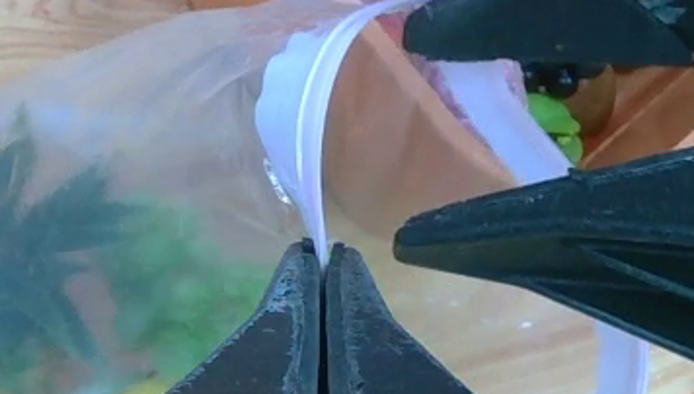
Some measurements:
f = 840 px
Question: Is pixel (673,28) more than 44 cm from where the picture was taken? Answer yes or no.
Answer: No.

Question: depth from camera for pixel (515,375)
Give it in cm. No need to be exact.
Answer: Approximately 46 cm.

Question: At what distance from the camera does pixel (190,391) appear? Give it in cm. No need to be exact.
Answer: Close to 9 cm.

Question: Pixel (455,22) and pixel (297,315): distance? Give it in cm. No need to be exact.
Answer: Somewhere around 10 cm.

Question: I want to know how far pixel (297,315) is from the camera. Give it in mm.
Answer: Its depth is about 110 mm.

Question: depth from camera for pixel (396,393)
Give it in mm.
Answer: The camera is 87 mm from pixel (396,393).

